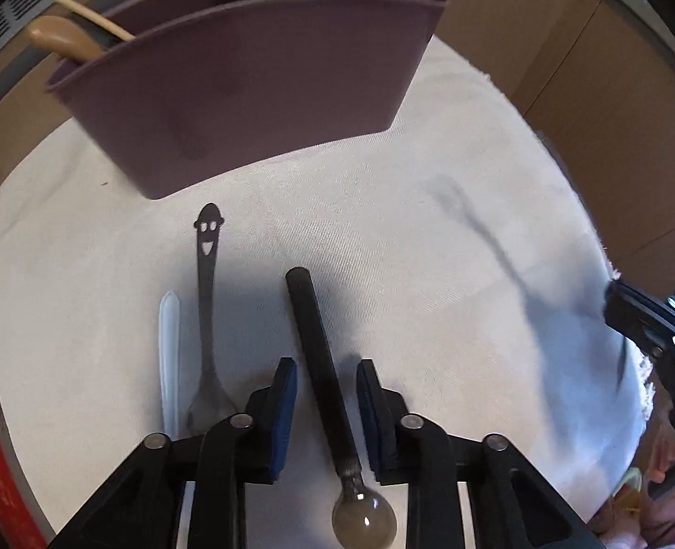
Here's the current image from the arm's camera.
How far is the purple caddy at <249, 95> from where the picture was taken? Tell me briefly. 0.109 meters or so.
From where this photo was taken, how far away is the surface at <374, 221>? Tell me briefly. Approximately 0.156 meters.
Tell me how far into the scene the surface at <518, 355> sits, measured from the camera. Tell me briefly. Approximately 0.140 meters.
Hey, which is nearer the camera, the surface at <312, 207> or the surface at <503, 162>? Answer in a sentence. The surface at <312, 207> is nearer.
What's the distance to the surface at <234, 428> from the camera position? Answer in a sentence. I'd estimate 0.071 meters.
